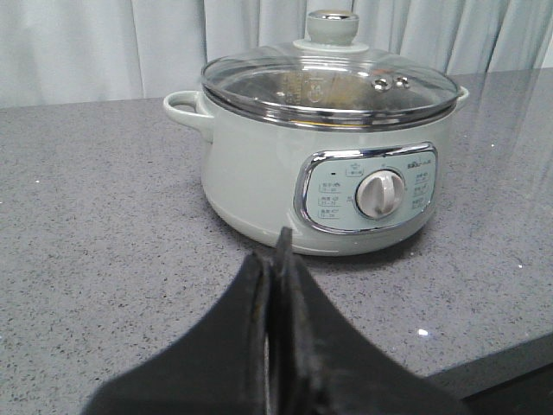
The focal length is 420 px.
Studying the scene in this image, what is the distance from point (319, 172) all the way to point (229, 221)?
0.111 m

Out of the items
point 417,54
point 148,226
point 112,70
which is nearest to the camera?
point 148,226

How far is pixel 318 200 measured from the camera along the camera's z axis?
1.079 feet

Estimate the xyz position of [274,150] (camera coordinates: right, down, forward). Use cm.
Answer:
(-0.2, -3.0, 32.8)

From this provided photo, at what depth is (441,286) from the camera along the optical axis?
0.355m

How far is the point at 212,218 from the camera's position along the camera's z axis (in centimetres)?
44.0

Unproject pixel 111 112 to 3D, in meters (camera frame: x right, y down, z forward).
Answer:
(-0.273, -0.125, 0.704)

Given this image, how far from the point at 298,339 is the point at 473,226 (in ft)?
1.314

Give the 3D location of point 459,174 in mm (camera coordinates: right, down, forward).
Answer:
(226, -18, 529)

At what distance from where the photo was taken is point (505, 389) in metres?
0.307

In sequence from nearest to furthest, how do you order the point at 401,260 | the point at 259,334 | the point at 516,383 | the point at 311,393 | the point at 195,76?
the point at 311,393 → the point at 259,334 → the point at 516,383 → the point at 401,260 → the point at 195,76

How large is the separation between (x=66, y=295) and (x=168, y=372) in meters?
0.323

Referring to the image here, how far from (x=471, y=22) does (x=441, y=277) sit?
765 mm

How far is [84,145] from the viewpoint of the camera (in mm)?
592

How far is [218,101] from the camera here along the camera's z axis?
353 mm

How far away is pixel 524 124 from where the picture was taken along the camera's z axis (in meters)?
0.678

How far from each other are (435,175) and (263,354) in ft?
1.008

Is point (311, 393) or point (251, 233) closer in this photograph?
point (311, 393)

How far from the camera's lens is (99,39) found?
27.94 inches

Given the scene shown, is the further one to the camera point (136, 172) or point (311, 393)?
point (136, 172)

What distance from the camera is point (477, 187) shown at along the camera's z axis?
0.501 meters

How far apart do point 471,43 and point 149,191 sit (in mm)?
816

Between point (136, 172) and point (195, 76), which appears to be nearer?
point (136, 172)
